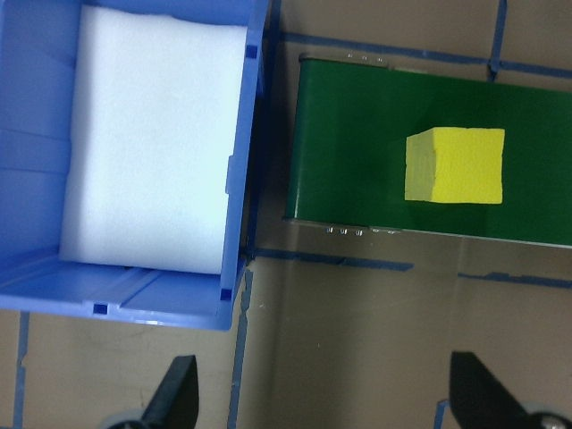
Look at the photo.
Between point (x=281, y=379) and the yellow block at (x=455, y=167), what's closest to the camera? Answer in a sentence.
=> Of point (x=281, y=379) and the yellow block at (x=455, y=167), the lower depth value goes to the yellow block at (x=455, y=167).
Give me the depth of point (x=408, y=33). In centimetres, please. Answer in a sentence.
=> Looking through the camera, point (x=408, y=33) is about 44.8 centimetres away.
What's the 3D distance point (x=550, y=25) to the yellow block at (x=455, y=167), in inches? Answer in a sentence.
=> Point (x=550, y=25) and the yellow block at (x=455, y=167) are 10.5 inches apart.
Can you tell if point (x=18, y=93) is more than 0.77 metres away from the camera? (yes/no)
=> No
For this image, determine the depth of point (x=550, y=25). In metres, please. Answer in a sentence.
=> The range from the camera to point (x=550, y=25) is 0.451 metres.
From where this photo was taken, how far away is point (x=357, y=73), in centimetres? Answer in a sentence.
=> Point (x=357, y=73) appears at a camera distance of 37.9 centimetres.
